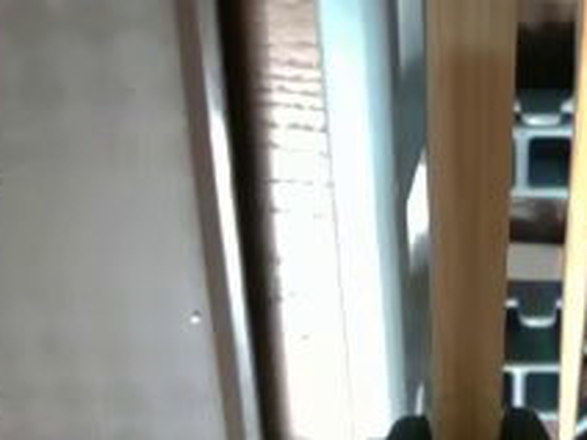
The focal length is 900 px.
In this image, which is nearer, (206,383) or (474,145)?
(474,145)

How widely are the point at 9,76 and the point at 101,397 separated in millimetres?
101

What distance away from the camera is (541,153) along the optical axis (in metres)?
0.207

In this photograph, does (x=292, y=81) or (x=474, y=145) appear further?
(x=292, y=81)

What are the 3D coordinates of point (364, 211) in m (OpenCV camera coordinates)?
(0.010, -0.001, 0.126)

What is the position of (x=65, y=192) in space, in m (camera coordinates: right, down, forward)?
(-0.060, -0.008, 0.253)

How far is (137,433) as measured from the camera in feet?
0.944

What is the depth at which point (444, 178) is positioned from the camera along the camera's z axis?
0.073 m

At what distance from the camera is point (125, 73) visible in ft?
0.764

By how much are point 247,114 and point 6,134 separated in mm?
65

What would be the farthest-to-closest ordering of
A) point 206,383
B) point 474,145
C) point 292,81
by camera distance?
point 206,383, point 292,81, point 474,145

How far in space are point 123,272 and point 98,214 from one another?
0.060ft

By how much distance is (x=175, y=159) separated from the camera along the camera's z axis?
0.791 feet

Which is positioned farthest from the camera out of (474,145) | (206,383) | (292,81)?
(206,383)

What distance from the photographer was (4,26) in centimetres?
23.4

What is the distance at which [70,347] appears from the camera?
0.909 feet

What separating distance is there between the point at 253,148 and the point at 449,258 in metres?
0.164

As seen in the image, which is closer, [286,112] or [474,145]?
[474,145]

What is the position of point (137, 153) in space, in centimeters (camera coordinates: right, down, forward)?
(-3.9, -1.8, 24.3)

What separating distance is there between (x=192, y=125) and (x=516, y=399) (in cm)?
11.0

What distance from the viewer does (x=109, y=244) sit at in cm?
25.8

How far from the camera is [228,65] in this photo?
0.744 ft

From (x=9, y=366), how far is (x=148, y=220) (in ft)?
0.231
